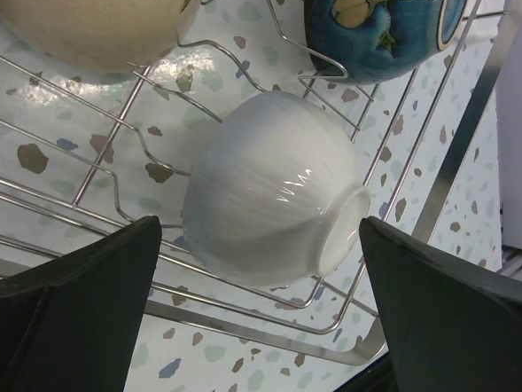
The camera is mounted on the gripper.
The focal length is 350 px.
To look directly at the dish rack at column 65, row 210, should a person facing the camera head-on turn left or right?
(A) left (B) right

B

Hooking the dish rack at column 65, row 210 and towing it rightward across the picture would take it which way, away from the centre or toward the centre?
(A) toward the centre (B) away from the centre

A

